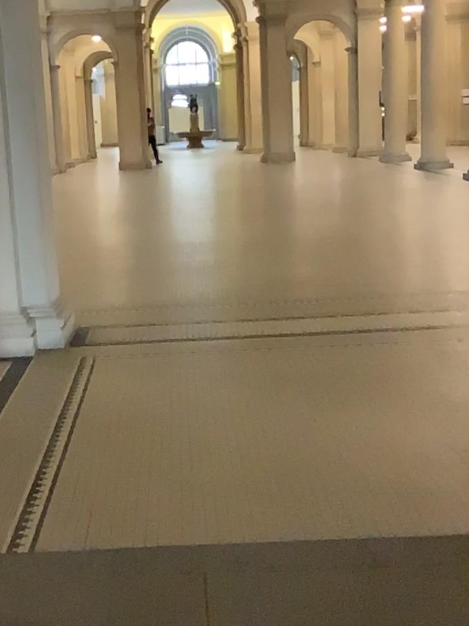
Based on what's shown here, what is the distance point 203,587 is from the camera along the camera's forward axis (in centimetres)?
351

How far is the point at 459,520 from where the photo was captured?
13.3 ft

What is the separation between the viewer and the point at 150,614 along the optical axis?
10.9 feet

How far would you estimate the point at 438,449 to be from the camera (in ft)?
15.3

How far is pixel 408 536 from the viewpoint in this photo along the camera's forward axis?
12.8ft

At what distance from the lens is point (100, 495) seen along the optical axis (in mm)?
4386
